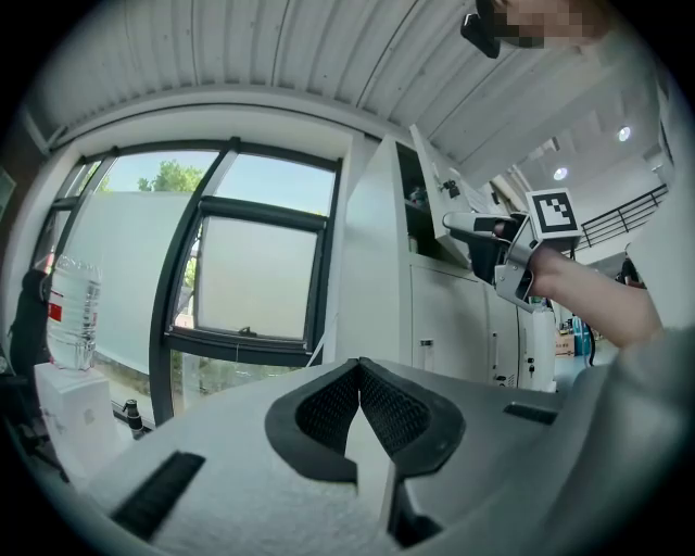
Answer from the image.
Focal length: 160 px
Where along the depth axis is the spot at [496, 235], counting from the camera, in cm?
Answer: approximately 17.1 centimetres
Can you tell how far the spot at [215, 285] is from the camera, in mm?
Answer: approximately 867 millimetres
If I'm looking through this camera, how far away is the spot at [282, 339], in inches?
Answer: approximately 37.4 inches
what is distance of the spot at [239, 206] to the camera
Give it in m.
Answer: approximately 0.863 metres
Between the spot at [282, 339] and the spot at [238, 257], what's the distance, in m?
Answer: approximately 0.594 metres
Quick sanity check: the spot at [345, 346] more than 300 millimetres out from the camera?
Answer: yep
